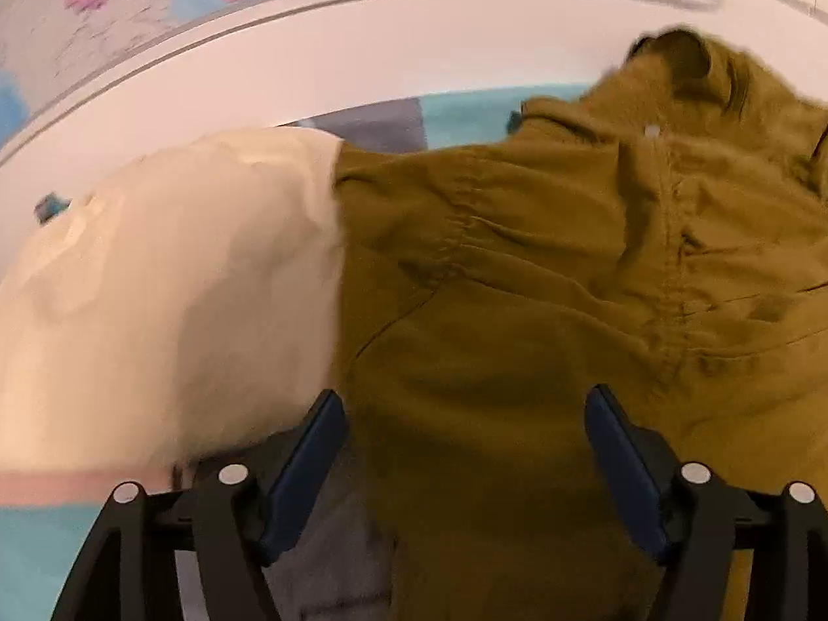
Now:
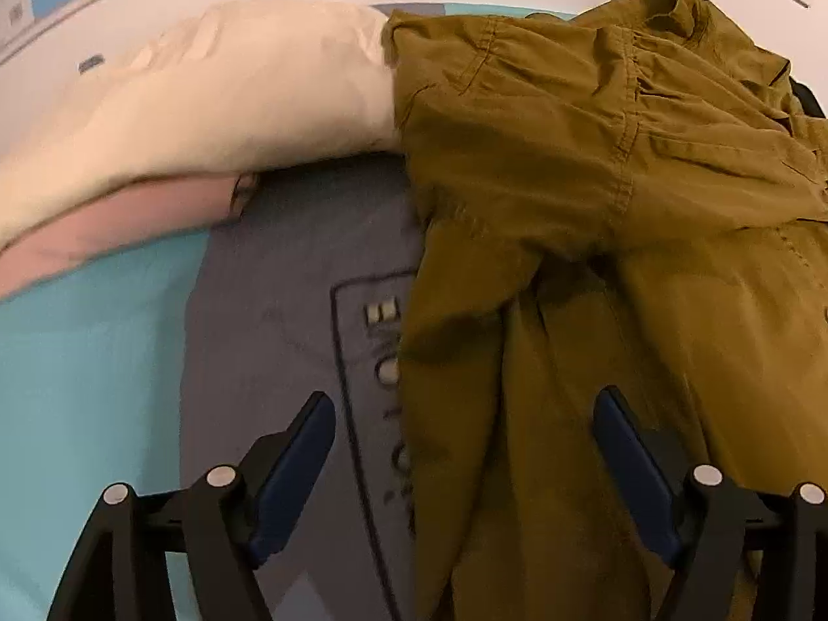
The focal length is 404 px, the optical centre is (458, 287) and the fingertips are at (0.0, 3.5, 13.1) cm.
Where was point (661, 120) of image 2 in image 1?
[712, 295]
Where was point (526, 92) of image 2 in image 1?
[524, 280]
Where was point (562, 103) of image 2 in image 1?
[575, 296]
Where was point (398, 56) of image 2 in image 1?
[347, 229]
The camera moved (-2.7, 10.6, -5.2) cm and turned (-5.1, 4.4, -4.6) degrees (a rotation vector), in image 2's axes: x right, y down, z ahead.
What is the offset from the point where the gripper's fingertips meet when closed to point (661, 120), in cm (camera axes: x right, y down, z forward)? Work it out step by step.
In image 1: (712, 295)
Lens distortion: too large to triangulate
Depth by eye ≈ 20.9 cm
Right of the camera ≈ 12.4 cm
Down from the camera ≈ -10.2 cm
Offset = (right, down, depth) - fingertips = (12.4, -10.2, 20.9) - (0.0, 3.5, 13.1) = (12.4, -13.7, 7.8) cm
Between the fingers? no
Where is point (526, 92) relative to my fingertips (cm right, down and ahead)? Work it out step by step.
In image 1: (524, 280)
Lens distortion: too large to triangulate
Depth by eye ≈ 21.3 cm
Right of the camera ≈ 4.0 cm
Down from the camera ≈ -11.4 cm
Offset = (right, down, depth) - fingertips = (4.0, -11.4, 21.3) - (0.0, 3.5, 13.1) = (4.0, -14.9, 8.2) cm
Between the fingers? no
